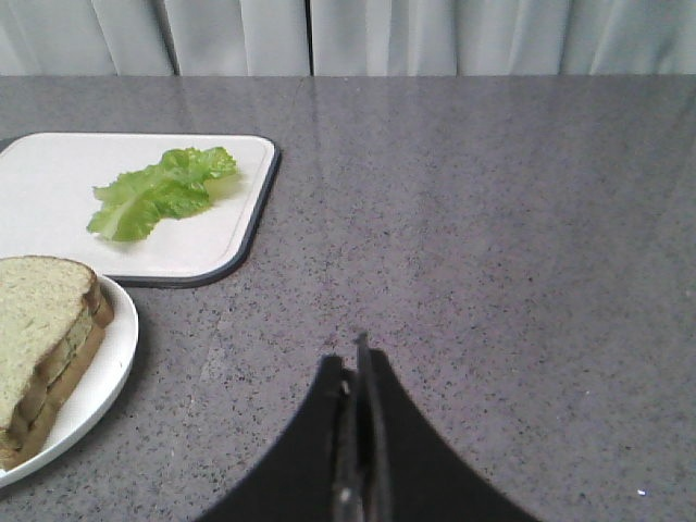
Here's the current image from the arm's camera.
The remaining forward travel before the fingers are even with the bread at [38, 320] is 21 centimetres.
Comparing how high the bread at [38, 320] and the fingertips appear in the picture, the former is higher.
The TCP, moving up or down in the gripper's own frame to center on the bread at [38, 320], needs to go 9 centimetres down.
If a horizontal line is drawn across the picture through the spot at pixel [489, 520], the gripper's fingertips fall above it.
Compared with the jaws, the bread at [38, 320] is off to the left.
